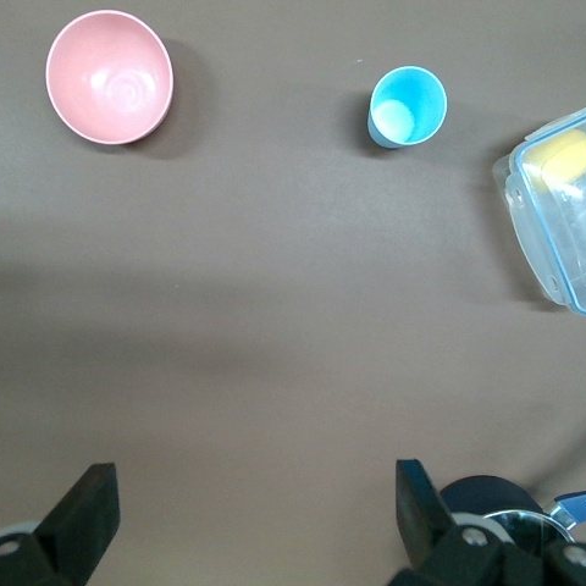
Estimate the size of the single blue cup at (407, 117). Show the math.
Real size: about 8.8 cm
Endpoints: (407, 66), (407, 147)
Size in the image = 147 - 66 = 81 px
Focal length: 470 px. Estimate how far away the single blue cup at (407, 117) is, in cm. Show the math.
Distance from the camera = focal length * real size / size in the image = 470 * 8.8 / 81 = 51.1 cm
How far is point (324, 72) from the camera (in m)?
0.541
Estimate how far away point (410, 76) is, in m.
0.492
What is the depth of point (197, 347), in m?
0.584
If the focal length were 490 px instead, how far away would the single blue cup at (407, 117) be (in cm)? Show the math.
Distance from the camera = focal length * real size / size in the image = 490 * 8.8 / 81 = 53.2 cm
